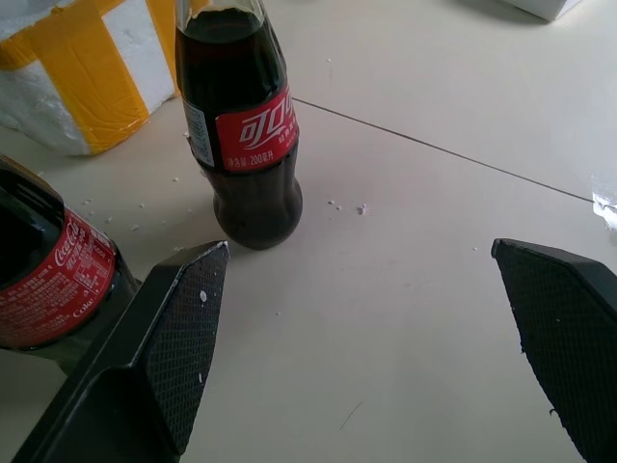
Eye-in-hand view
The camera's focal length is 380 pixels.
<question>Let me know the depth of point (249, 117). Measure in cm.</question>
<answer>16.4 centimetres.</answer>
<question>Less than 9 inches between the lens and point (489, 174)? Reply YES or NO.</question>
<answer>NO.</answer>
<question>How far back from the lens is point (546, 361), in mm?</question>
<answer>78 millimetres.</answer>
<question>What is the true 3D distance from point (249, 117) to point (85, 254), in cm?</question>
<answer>8.5 centimetres.</answer>
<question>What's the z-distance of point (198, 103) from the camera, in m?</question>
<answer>0.162 metres.</answer>
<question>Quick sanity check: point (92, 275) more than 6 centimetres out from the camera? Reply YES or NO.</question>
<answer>YES.</answer>
